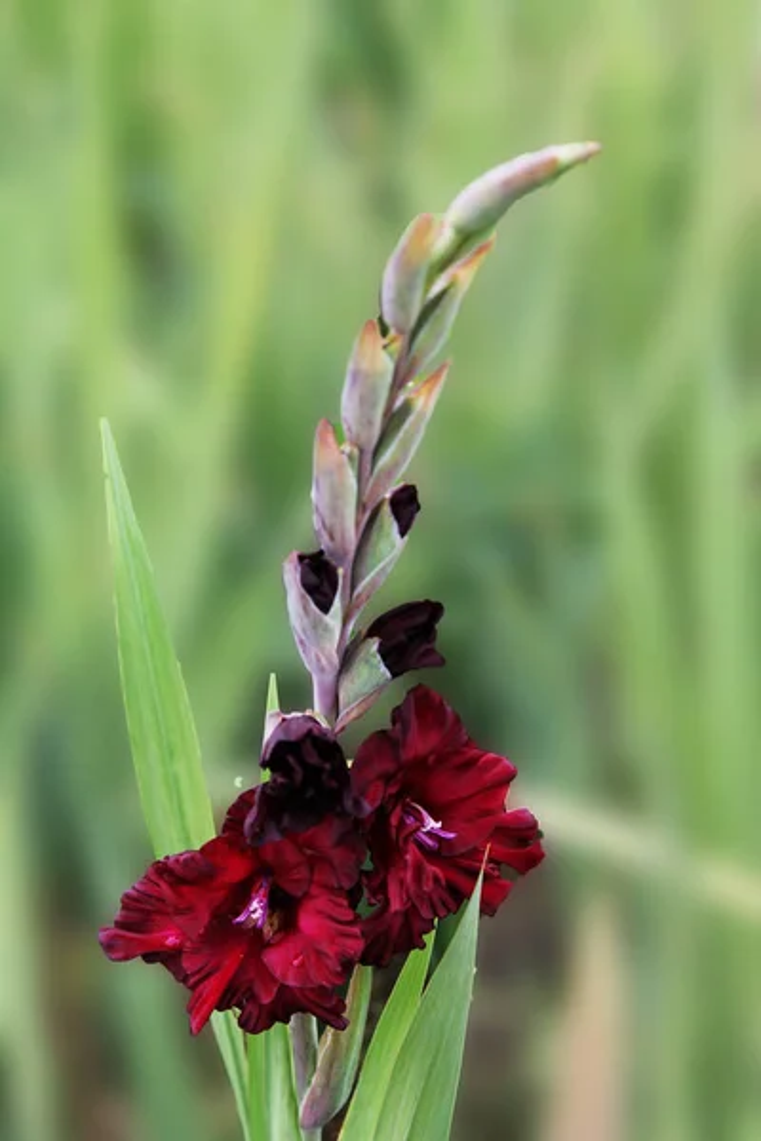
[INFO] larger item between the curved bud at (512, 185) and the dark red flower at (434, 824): The dark red flower
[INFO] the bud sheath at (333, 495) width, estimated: 1.4 cm
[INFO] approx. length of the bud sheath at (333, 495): 4.7 cm
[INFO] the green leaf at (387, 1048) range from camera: 72.0 cm
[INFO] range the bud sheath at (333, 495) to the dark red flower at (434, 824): 12.3 cm
